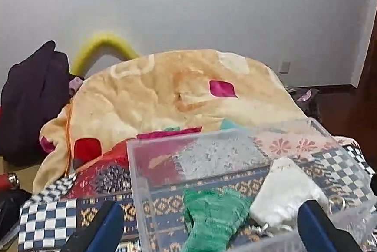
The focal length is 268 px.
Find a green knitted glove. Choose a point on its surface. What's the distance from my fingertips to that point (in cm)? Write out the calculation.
Where the fingertips would meet: at (211, 203), depth: about 13.1 cm
Green knitted glove: at (214, 226), depth: about 26.8 cm
Ahead = object depth - fingertip depth = 26.8 - 13.1 = 13.7 cm
Right of the fingertips: about 0.3 cm
Down from the fingertips: about 6.2 cm
Total distance = sqrt(ahead^2 + right^2 + down^2) = sqrt(13.7^2 + 0.3^2 + 6.2^2) = 15.0 cm
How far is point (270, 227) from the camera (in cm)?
26.7
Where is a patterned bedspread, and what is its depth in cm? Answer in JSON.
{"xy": [46, 227], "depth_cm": 27.1}
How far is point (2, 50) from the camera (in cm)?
116.1
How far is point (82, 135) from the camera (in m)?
0.629
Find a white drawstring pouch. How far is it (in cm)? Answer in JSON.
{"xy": [283, 199], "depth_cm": 28.7}
